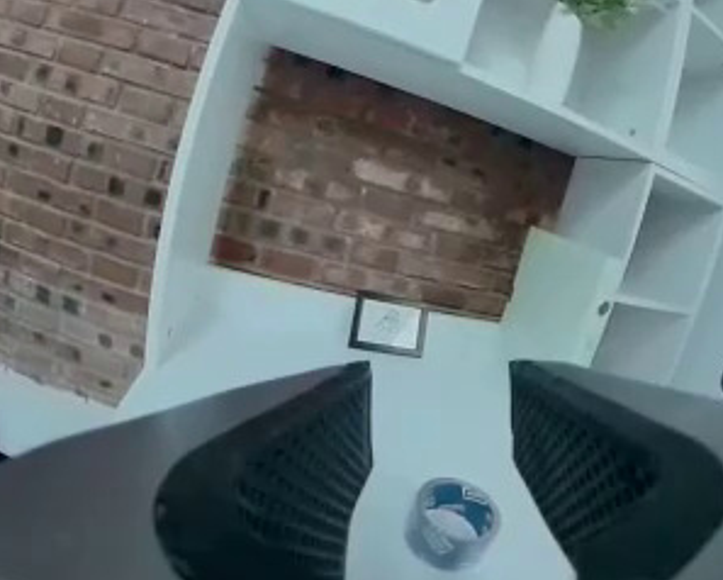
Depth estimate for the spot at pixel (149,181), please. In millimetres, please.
722 millimetres
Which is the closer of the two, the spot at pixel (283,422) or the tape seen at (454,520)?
the spot at pixel (283,422)
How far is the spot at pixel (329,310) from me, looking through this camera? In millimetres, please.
776 millimetres
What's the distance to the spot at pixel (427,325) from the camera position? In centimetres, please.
79.4 centimetres
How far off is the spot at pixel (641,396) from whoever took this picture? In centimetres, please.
7.7 centimetres
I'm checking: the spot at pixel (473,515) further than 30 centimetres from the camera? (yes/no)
yes
